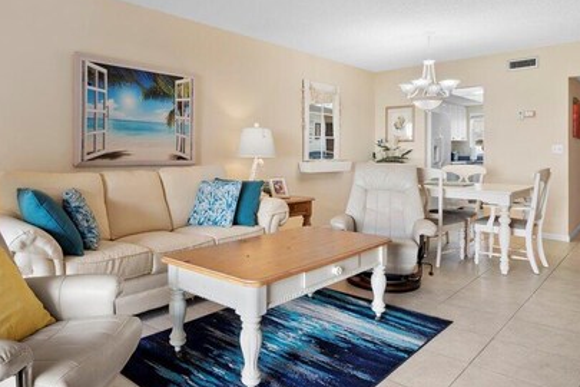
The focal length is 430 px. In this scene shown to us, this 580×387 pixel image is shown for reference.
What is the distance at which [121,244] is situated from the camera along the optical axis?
2.82 meters

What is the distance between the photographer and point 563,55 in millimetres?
5601

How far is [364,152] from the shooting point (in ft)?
23.2

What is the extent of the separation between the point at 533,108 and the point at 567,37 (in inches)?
36.2

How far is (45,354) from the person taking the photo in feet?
4.70

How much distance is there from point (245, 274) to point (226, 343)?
2.27 ft

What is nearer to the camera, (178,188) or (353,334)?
(353,334)

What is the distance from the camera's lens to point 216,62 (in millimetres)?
4466

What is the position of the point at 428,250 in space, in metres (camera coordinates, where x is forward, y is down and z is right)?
(4.87, 0.59, 1.46)

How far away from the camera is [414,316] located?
309 cm

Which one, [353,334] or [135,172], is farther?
[135,172]

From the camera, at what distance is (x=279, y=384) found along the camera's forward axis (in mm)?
2169

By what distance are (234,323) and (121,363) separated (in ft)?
4.24

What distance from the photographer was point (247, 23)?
4334 mm

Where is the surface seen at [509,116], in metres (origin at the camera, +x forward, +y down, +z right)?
(6.07, -1.06, 2.91)

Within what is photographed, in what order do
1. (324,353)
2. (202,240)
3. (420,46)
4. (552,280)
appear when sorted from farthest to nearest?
(420,46), (552,280), (202,240), (324,353)

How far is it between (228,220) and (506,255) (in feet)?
8.52

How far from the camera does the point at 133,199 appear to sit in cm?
331

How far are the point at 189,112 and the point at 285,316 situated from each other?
2233 millimetres

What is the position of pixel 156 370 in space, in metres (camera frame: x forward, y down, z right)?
(2.23, 0.91, -0.70)

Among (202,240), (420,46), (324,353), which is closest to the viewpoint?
(324,353)

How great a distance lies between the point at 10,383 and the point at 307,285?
145 centimetres

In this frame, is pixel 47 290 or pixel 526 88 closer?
pixel 47 290
